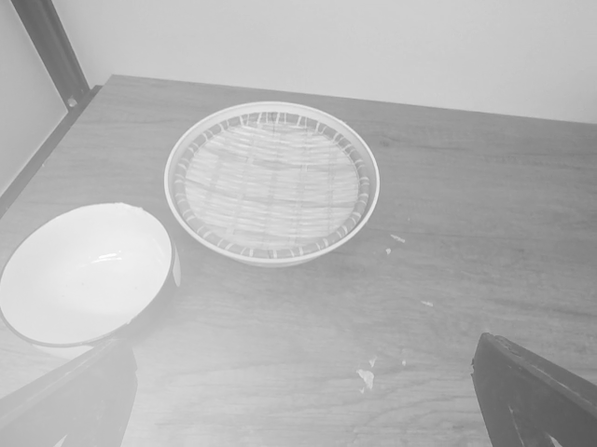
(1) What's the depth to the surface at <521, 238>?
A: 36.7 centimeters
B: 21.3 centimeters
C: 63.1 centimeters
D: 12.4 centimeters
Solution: A
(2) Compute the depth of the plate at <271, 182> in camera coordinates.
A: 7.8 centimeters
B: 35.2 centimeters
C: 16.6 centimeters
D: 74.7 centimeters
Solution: B
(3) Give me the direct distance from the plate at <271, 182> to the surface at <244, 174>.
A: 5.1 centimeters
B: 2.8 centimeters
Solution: B
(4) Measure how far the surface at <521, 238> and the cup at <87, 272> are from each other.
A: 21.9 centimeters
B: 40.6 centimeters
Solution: B
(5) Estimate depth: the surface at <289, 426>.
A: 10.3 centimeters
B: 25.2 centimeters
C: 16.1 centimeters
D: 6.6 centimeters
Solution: B
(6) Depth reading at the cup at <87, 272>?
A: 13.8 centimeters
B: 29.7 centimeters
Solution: B
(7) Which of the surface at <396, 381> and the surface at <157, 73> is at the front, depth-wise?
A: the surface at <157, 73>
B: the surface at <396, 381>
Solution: B
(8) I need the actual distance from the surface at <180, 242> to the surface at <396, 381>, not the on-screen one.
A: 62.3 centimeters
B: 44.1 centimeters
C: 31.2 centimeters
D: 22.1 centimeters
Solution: D
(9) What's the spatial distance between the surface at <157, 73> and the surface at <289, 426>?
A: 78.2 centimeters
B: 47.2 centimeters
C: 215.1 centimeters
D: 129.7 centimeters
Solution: B
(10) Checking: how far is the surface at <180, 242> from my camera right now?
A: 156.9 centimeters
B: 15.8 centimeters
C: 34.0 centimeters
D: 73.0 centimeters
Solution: C
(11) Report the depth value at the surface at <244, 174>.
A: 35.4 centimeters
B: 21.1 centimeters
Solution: A
